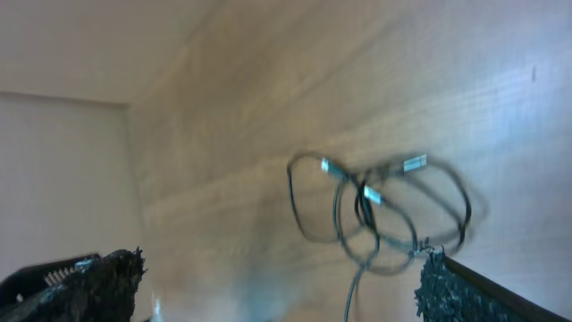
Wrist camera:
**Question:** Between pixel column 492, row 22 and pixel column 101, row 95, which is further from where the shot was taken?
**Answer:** Pixel column 101, row 95

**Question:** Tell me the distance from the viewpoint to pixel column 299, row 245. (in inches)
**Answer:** 20.8 inches

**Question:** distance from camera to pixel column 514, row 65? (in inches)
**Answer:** 11.9 inches

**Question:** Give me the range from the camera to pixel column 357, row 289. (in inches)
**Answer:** 17.7 inches

